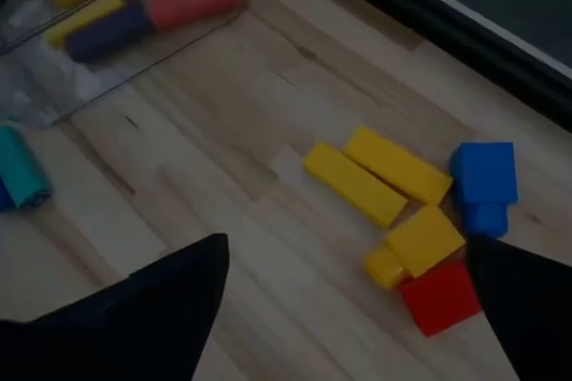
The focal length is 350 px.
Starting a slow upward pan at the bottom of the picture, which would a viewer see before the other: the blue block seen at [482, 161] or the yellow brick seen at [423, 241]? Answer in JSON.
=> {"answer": "the yellow brick"}
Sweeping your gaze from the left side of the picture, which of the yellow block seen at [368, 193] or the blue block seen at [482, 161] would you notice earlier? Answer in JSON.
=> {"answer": "the yellow block"}
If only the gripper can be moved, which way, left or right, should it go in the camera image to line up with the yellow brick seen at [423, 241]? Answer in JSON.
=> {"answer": "right"}
